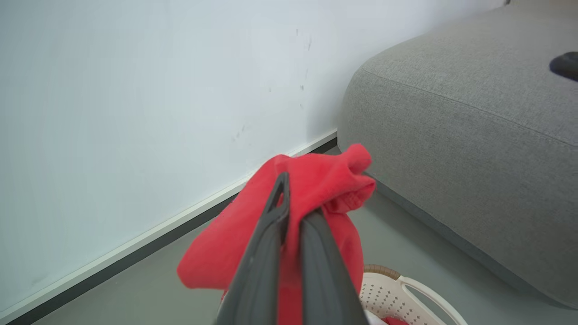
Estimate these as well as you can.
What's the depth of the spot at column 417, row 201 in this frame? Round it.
17 in
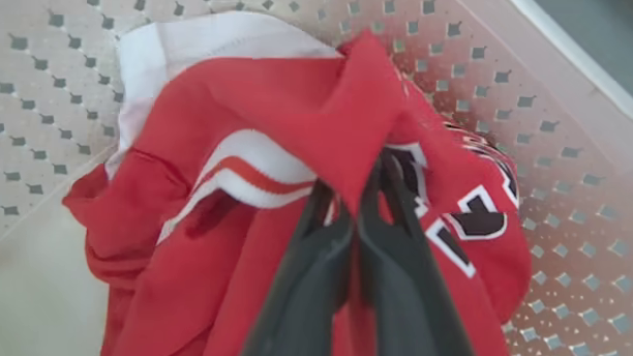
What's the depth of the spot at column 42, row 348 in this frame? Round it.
9 in
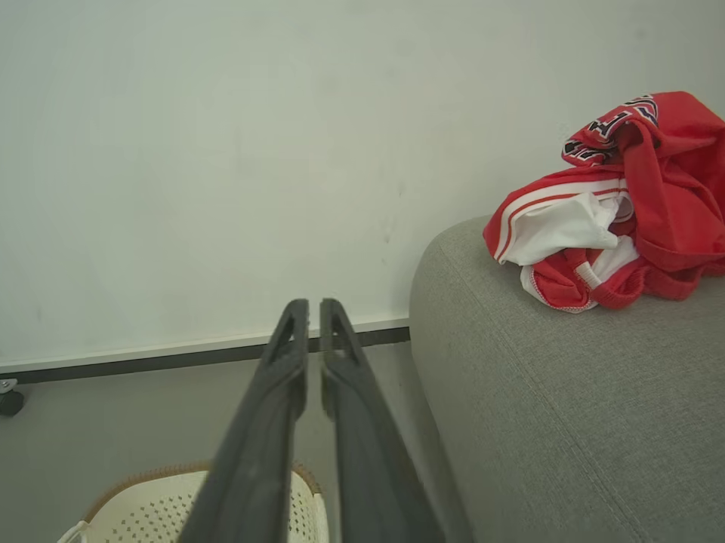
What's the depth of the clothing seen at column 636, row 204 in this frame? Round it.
12 in
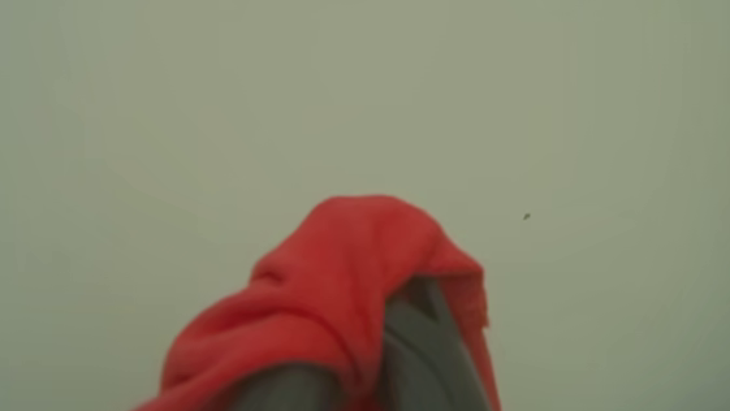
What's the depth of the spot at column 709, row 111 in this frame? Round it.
18 in
